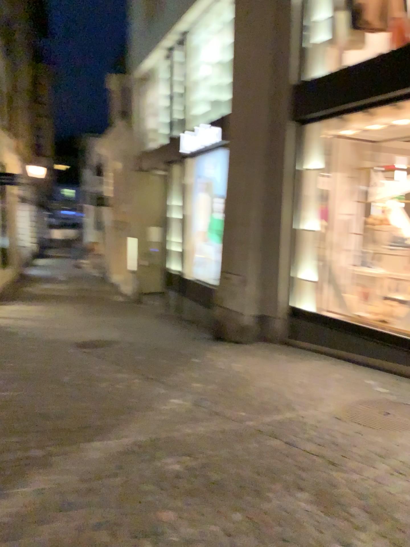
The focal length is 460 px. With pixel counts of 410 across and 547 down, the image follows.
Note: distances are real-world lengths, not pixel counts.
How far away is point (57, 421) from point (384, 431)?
244 centimetres

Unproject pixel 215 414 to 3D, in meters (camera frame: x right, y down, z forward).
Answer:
(0.09, 1.18, 3.65)

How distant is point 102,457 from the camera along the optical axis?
2865 mm

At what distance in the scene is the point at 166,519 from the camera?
7.18ft

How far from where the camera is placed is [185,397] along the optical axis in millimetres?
4094

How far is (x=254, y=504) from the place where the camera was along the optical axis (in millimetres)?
2332

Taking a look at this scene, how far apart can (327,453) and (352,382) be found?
1566mm

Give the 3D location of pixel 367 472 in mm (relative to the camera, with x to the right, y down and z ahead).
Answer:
(975, 1222, 2719)

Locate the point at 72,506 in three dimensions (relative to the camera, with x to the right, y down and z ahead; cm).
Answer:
(-66, 120, 229)

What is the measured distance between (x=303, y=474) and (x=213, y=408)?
4.08 feet

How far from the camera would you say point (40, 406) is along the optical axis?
3.84 metres

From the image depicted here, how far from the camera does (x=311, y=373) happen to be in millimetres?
4672

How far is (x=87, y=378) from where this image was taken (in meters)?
4.70

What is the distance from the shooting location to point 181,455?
290cm

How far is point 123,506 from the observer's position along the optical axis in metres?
2.30
